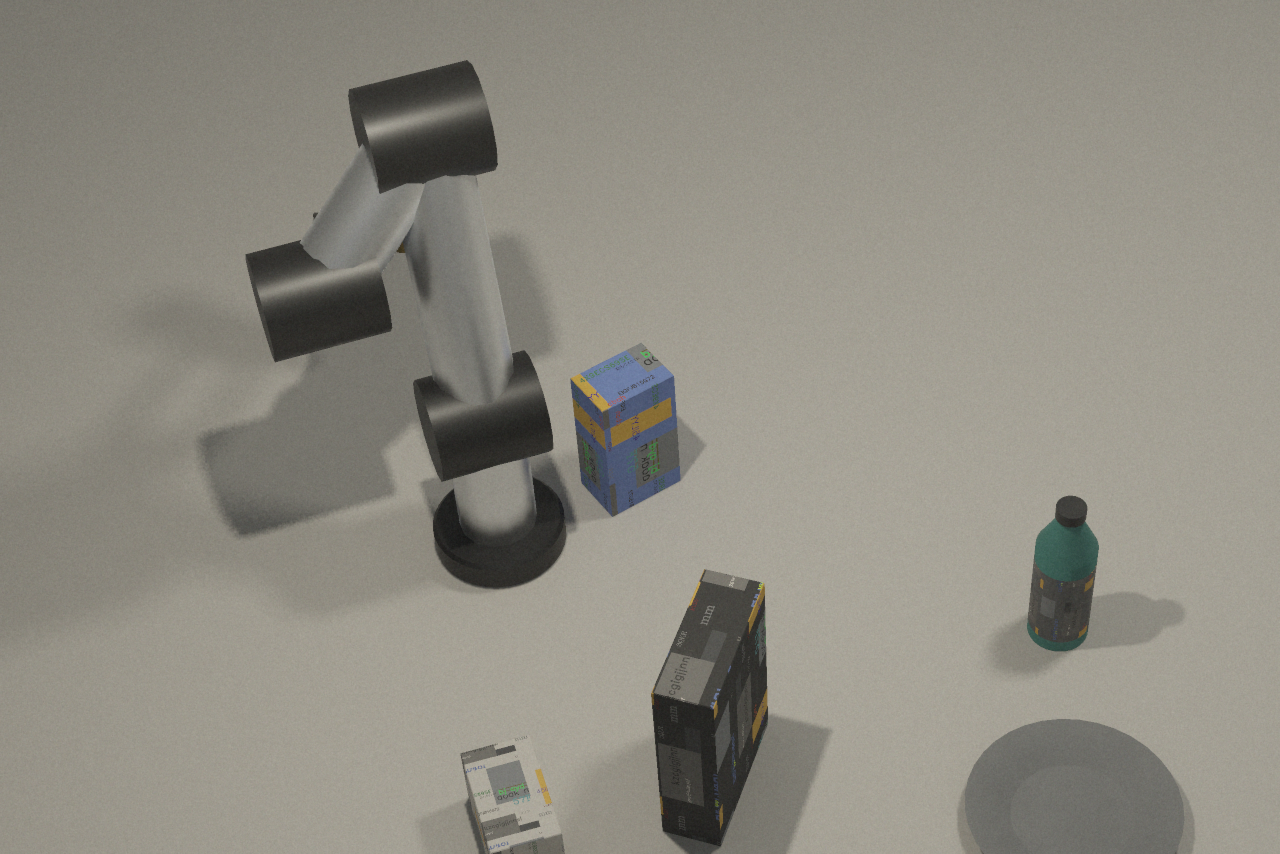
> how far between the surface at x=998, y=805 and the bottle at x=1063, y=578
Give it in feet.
around 0.8ft
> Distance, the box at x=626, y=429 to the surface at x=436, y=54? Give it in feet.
around 2.9ft
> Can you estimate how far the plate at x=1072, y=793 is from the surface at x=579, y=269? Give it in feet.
around 3.0ft
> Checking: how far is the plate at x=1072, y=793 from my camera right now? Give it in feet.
around 7.3ft
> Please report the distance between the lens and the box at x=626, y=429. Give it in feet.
around 8.0ft
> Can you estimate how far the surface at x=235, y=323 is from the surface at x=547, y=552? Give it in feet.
around 1.8ft
